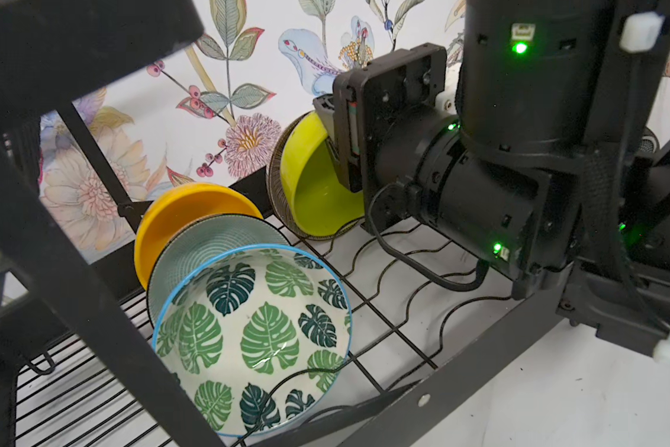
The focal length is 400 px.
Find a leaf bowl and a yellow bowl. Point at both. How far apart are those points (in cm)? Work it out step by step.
Leaf bowl: at (255, 321), depth ≈ 28.8 cm
Yellow bowl: at (196, 200), depth ≈ 31.2 cm
Difference across the image ≈ 10.0 cm
Depth difference = 31.2 − 28.8 = 2.4 cm
Total distance = √(difference across the image² + depth difference²) = √(10.0² + 2.4²) = 10.3 cm
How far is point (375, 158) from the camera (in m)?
0.243
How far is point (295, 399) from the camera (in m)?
0.279
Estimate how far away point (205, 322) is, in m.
0.270
